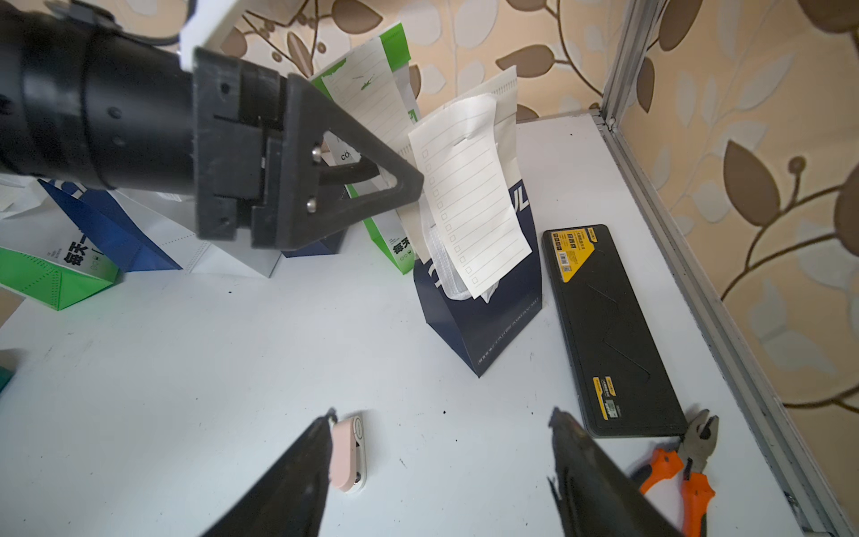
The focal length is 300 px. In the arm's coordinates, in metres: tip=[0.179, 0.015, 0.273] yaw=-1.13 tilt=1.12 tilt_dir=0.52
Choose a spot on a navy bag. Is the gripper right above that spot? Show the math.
Navy bag: pixel (482, 324)
Going straight down, the gripper lands at: (482, 486)
Error right in the picture ≈ 0.015 m
Error up in the picture ≈ 0.127 m
Picture right, in the arm's axes = (cos(yaw), sin(yaw)) = (cos(-1.13), sin(-1.13)) = (0.427, -0.904)
Picture up, in the arm's axes = (-sin(yaw), cos(yaw)) = (0.904, 0.427)
Move = error right × picture right + error up × picture up = 0.015 × (0.427, -0.904) + 0.127 × (0.904, 0.427) = (0.121, 0.041) m
Goal = tip + move = (0.179, 0.015) + (0.121, 0.041) = (0.300, 0.056) m
Length of the move = √(0.121² + 0.041²) = 0.128 m
Lined up (within 0.02 m)? 0.128 ≥ 0.02, so no
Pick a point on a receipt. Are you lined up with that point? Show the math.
Receipt: pixel (470, 185)
Going straight down, the gripper lands at: (482, 486)
Error right in the picture ≈ 0.016 m, after correcting for the viewing angle (in raw pixels, the point is left of the landing spot)
Error up in the picture ≈ 0.170 m
Picture right, in the arm's axes = (cos(yaw), sin(yaw)) = (cos(-1.13), sin(-1.13)) = (0.427, -0.904)
Picture up, in the arm's axes = (-sin(yaw), cos(yaw)) = (0.904, 0.427)
Move = error right × picture right + error up × picture up = 0.016 × (0.427, -0.904) + 0.170 × (0.904, 0.427) = (0.161, 0.058) m
Goal = tip + move = (0.179, 0.015) + (0.161, 0.058) = (0.340, 0.073) m
Length of the move = √(0.161² + 0.058²) = 0.171 m
Lined up (within 0.02 m)? 0.171 ≥ 0.02, so no
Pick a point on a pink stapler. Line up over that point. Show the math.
Pink stapler: pixel (349, 453)
Going straight down, the gripper lands at: (482, 486)
Error right in the picture ≈ -0.134 m
Error up in the picture ≈ 0.025 m
Picture right, in the arm's axes = (cos(yaw), sin(yaw)) = (cos(-1.13), sin(-1.13)) = (0.427, -0.904)
Picture up, in the arm's axes = (-sin(yaw), cos(yaw)) = (0.904, 0.427)
Move = error right × picture right + error up × picture up = -0.134 × (0.427, -0.904) + 0.025 × (0.904, 0.427) = (-0.035, 0.132) m
Goal = tip + move = (0.179, 0.015) + (-0.035, 0.132) = (0.144, 0.147) m
Length of the move = √((-0.035)² + 0.132²) = 0.137 m
Lined up before moving (within 0.02 m)? 0.137 ≥ 0.02, so no
